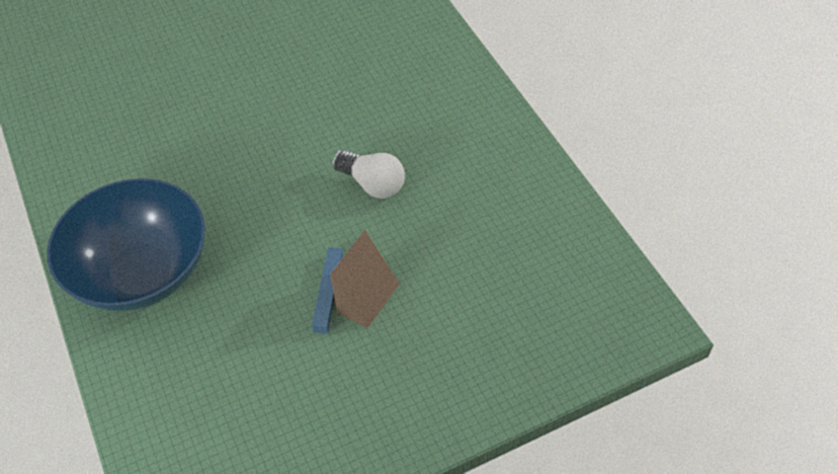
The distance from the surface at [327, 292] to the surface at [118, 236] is 25 cm.
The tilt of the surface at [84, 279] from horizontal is 47°.
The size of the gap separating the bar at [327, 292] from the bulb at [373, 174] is 8 cm.
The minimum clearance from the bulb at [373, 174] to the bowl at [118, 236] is 16 cm.
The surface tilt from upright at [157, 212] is 38°.
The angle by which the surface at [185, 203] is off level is 71°.
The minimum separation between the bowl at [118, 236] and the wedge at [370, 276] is 14 cm.
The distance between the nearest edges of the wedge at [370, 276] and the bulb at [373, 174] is 9 cm.
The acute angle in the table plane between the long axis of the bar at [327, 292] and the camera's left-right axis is 83°.
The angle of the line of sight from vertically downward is 36°.
